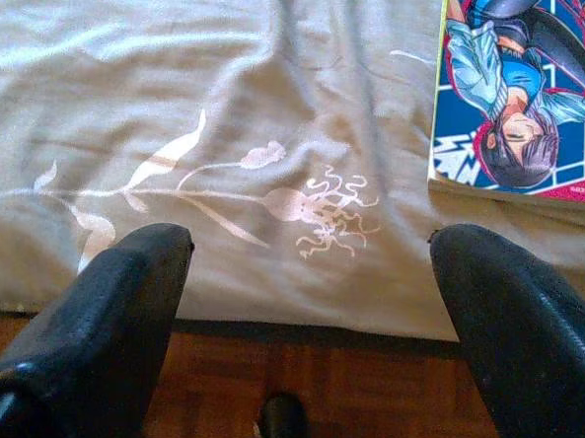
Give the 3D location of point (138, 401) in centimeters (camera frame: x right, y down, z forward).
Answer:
(-2.8, 3.3, 7.2)

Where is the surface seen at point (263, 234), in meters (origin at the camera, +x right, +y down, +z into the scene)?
(-0.020, 0.011, 0.266)

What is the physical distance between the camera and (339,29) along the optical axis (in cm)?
27.3

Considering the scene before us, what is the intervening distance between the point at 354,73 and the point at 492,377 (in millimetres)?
231

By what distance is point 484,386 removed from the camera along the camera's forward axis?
78mm

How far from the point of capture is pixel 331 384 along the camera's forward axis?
2.224 feet

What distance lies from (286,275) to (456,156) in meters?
0.134

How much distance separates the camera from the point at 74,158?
26.9 cm

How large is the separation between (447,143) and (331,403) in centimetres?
56.3

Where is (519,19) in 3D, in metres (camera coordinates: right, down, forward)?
(0.151, -0.133, 0.257)

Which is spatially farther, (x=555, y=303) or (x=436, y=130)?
(x=436, y=130)

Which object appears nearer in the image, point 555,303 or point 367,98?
point 555,303

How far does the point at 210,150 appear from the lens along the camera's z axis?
265 millimetres

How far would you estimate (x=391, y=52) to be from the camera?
0.875ft

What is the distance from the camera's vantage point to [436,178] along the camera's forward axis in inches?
9.67

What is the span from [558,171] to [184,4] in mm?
273

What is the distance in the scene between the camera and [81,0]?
0.282 metres

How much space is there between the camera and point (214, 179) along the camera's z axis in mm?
265

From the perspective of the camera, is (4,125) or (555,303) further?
(4,125)

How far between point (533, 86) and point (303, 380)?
578 millimetres

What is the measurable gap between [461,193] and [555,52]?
0.112m
